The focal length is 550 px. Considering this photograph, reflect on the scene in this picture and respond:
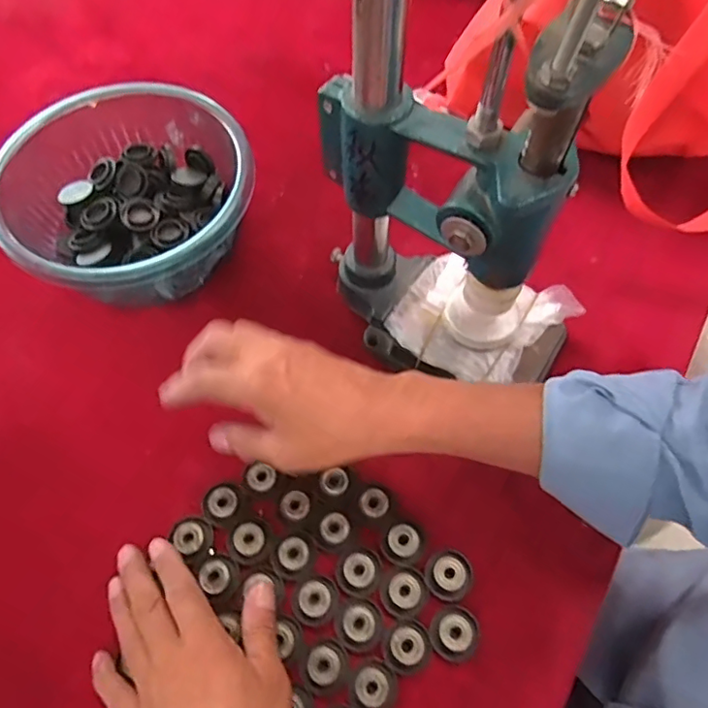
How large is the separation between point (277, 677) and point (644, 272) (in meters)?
0.453

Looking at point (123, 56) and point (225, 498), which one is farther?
point (123, 56)

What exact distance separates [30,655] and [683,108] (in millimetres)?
675

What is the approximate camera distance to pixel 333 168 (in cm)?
39.1

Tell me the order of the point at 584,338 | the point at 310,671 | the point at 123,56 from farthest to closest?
the point at 123,56, the point at 584,338, the point at 310,671

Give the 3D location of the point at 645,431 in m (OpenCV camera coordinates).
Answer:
(0.168, 0.044, 0.319)

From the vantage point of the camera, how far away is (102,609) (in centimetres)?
38.6

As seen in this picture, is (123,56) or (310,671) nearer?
(310,671)

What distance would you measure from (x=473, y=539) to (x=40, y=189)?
47.9 cm

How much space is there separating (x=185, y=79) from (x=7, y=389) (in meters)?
0.421

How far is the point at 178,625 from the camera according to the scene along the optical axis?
342 millimetres

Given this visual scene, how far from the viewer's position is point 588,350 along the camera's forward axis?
1.573 feet

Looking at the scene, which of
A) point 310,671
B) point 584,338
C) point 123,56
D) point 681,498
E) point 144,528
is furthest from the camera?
point 123,56

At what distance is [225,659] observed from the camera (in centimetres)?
32.9

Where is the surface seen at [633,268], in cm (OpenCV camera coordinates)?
(26.1, -8.0, 51.6)

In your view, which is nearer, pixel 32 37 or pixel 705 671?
pixel 705 671

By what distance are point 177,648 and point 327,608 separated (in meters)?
0.100

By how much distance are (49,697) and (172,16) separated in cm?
75.8

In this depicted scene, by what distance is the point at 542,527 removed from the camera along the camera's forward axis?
406 mm

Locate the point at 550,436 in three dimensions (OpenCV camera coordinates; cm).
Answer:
(11.7, 4.9, 32.8)

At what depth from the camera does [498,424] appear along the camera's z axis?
1.094 ft

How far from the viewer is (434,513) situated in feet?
1.354

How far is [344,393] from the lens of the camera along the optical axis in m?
0.329
